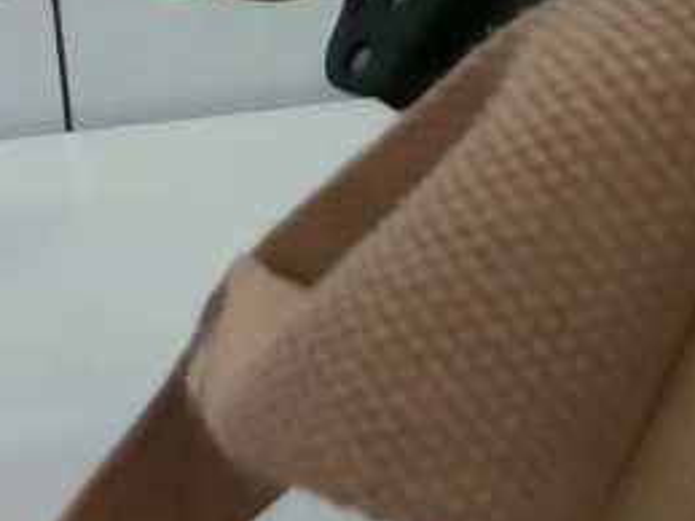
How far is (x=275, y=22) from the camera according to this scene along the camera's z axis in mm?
871

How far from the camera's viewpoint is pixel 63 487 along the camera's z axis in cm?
58.4

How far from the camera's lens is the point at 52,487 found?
58.4 centimetres

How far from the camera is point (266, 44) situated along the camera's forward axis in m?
0.876

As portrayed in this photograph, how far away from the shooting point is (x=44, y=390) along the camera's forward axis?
25.20 inches

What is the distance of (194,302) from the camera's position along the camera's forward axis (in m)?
0.697

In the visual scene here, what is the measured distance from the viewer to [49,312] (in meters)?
0.693

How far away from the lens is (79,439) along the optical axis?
23.99 inches

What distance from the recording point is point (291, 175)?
0.808 m
